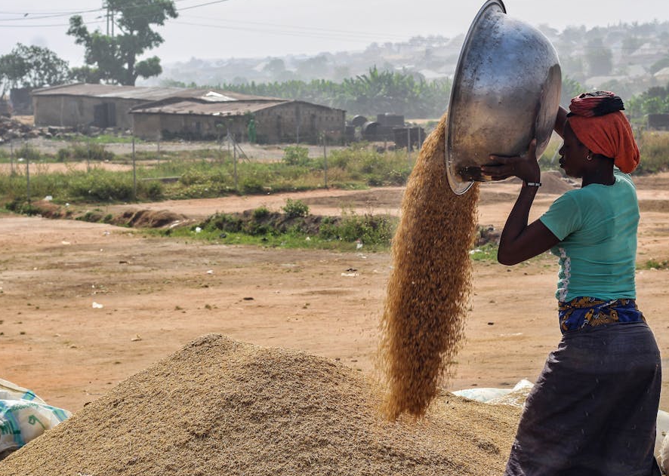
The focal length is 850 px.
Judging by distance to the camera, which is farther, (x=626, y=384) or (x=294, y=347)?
(x=294, y=347)

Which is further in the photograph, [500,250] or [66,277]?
[66,277]

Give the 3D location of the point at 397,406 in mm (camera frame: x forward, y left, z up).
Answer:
(3160, -235, -629)

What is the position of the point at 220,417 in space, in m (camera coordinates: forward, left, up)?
(3.25, 0.43, -0.69)

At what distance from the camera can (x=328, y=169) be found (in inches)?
965

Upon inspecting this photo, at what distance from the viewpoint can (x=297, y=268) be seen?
37.3 ft

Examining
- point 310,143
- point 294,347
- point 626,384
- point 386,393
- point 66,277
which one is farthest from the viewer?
point 310,143

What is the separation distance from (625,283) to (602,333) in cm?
18

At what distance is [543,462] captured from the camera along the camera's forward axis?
8.65 feet

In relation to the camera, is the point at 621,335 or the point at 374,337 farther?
the point at 374,337

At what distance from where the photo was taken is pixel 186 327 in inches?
316

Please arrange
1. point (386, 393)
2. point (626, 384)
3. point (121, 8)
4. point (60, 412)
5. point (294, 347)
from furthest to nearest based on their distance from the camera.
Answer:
point (121, 8), point (294, 347), point (60, 412), point (386, 393), point (626, 384)

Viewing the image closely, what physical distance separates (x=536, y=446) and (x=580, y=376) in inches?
10.8

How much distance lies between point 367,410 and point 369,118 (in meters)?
64.4

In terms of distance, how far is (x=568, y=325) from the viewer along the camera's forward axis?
265 cm

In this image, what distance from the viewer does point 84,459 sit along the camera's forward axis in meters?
3.37

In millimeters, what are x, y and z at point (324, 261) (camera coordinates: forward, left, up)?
(11879, 142, -328)

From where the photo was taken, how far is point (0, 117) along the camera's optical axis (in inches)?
1896

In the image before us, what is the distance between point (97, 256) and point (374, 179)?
38.0ft

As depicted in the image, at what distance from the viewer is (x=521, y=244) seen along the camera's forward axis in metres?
2.58

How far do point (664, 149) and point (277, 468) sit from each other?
26752mm

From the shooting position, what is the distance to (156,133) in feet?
137

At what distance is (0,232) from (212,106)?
92.8 ft
